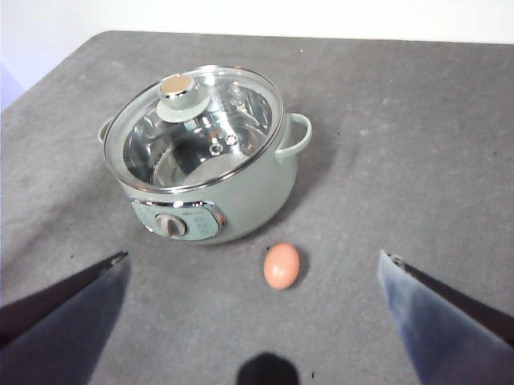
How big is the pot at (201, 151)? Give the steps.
Physical size ≈ 21.6 cm
Edges: (129, 199), (283, 110)
Size in the image = √((283 − 129)² + (199 − 110)²) = 178 px
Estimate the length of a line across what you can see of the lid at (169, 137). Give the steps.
Physical size ≈ 23.3 cm
Edges: (108, 162), (278, 94)
Size in the image = √((278 − 108)² + (162 − 94)²) = 183 px
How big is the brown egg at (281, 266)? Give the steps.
Physical size ≈ 5.6 cm
Edges: (281, 243), (281, 289)
Size in the image = 289 − 243 = 46 px
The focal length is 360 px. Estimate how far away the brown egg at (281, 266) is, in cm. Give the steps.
Depth = focal length × physical size / size in the image = 360 × 5.6 / 46 = 43.8 cm
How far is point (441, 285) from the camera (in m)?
0.108
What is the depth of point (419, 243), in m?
0.451
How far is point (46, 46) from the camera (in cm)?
113.5
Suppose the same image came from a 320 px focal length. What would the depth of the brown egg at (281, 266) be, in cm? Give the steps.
Depth = focal length × physical size / size in the image = 320 × 5.6 / 46 = 39.0 cm
